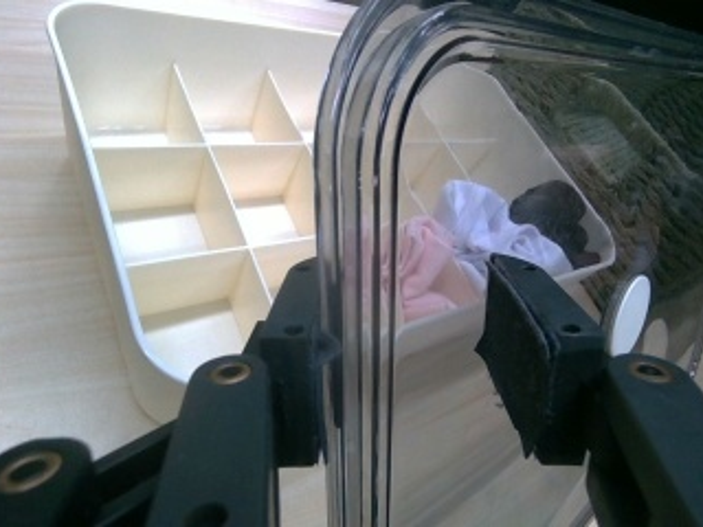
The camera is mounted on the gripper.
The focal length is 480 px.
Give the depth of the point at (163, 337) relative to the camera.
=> About 22.9cm.
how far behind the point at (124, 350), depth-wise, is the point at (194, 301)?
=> About 3.9cm.
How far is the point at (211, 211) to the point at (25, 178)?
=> About 9.5cm.
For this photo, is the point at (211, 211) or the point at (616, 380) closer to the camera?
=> The point at (616, 380).
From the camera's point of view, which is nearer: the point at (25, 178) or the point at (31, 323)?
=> The point at (31, 323).
